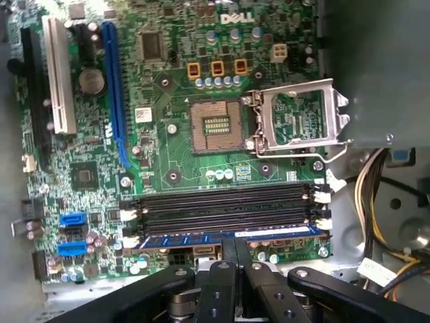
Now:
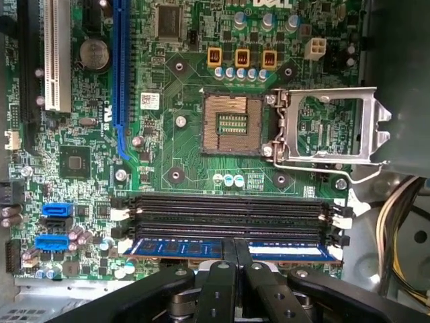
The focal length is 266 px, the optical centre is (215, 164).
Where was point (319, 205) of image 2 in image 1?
[301, 186]
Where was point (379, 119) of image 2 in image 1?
[338, 105]
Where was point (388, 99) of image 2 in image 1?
[344, 88]
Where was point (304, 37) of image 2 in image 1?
[267, 44]
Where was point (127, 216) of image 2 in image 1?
[135, 216]
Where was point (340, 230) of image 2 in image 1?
[323, 205]
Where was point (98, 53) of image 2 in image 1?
[94, 80]
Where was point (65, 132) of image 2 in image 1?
[73, 151]
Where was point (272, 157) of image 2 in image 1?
[255, 150]
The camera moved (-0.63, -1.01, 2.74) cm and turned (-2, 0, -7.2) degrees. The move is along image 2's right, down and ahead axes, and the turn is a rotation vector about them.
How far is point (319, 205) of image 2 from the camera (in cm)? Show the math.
Same point in image 1: (301, 186)
Lens distortion: small
Without the rotation = (301, 186) rotated by (2, 0, 7.2) degrees = (298, 187)
Shift in x = 298 - 319 = -21 px
Pixels from centre = 298 - 215 = 83 px
Depth = (focal length × move right - pixels from centre × move ahead) / shift = (266 × (-0.63) - 83 × 2.74) / (-21) = (-167.58 - 227.42) / (-21) = -395 / (-21) = 18.8 cm
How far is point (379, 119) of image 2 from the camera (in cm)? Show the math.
Same point in image 1: (338, 105)
Lens distortion: small
Without the rotation = (338, 105) rotated by (2, 0, 7.2) degrees = (346, 111)
Shift in x = 346 - 379 = -33 px
Pixels from centre = 346 - 215 = 131 px
Depth = (focal length × move right - pixels from centre × move ahead) / shift = (266 × (-0.63) - 131 × 2.74) / (-33) = (-167.58 - 358.94) / (-33) = -526.52 / (-33) = 16.0 cm
